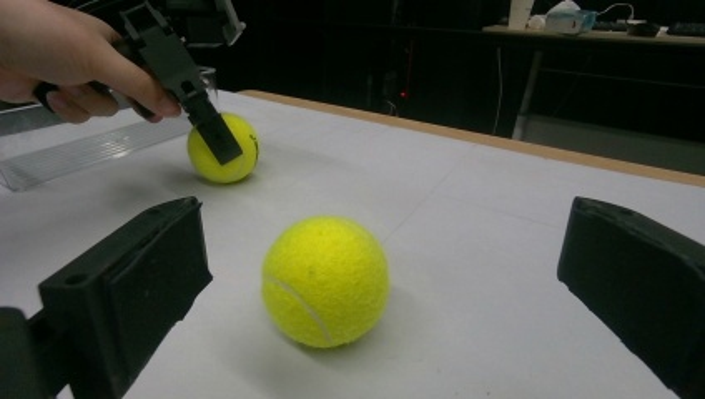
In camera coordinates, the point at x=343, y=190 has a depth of 14 in.
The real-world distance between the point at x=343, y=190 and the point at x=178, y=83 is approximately 6 in.
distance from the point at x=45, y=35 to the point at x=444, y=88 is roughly 65 in
